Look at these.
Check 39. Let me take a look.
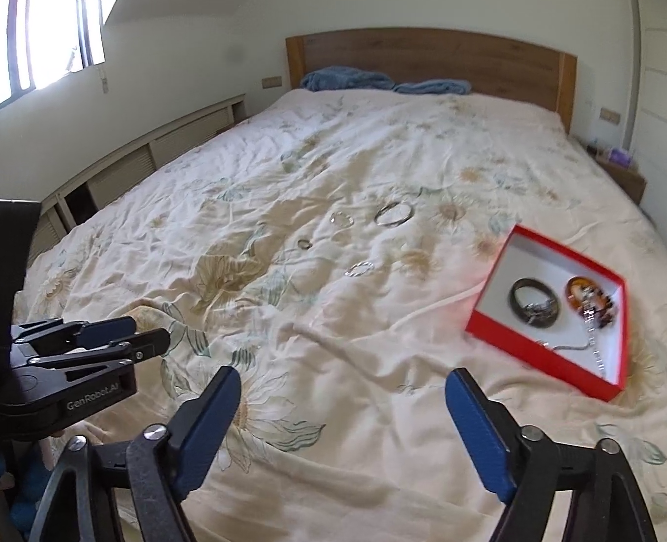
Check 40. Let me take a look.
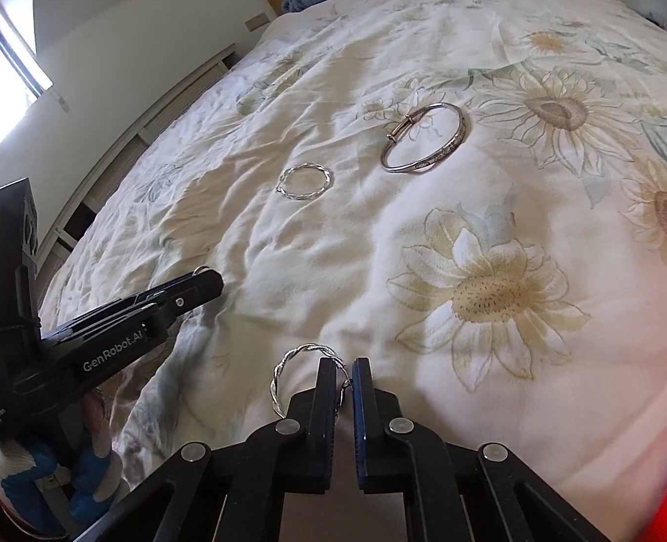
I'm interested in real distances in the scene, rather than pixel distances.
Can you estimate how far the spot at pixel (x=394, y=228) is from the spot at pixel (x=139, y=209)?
35.3 centimeters.
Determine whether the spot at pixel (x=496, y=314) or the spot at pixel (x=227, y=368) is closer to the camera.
The spot at pixel (x=496, y=314).
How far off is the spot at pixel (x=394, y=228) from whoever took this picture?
15.9 centimeters.
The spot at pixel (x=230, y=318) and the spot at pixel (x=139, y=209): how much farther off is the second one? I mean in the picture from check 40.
16.6 centimeters.
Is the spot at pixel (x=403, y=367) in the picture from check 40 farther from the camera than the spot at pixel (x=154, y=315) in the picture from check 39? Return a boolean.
False
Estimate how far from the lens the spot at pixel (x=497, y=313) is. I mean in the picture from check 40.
11.0 centimeters.
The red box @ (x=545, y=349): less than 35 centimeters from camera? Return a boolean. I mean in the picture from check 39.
True
